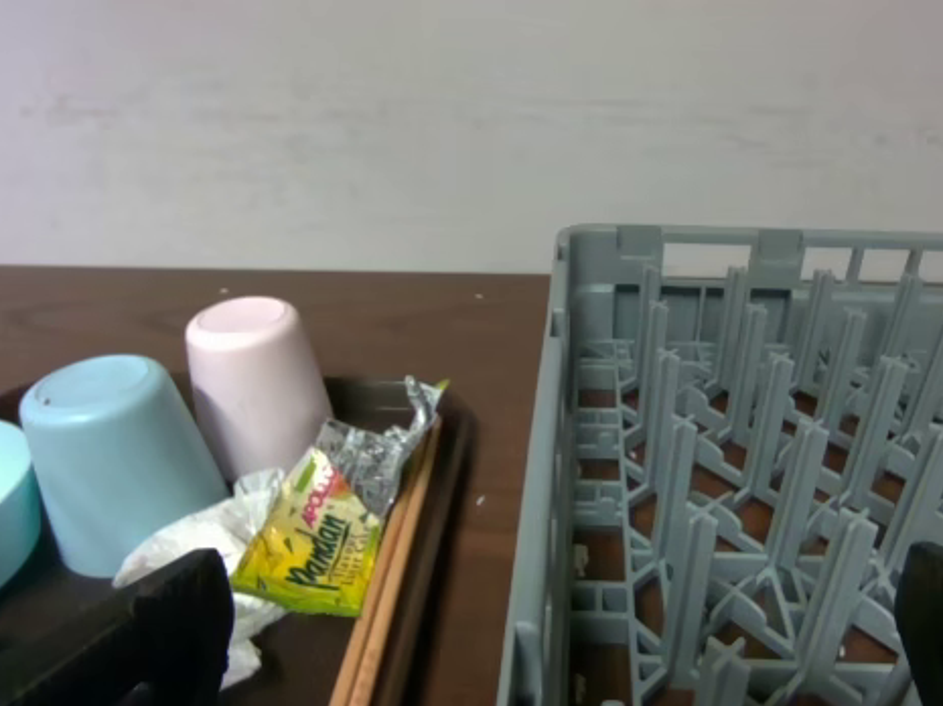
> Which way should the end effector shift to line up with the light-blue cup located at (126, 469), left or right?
left
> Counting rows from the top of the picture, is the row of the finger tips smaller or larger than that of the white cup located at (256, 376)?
larger
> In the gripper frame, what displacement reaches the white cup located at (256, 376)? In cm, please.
left 15.7cm, then down 7.3cm, then forward 22.6cm
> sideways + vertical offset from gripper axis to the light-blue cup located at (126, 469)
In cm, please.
left 19.1cm, then down 8.9cm
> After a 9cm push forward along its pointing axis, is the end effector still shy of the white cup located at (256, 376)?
yes
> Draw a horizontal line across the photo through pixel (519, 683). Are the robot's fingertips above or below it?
above
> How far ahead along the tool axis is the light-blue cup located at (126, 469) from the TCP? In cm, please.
16.5cm
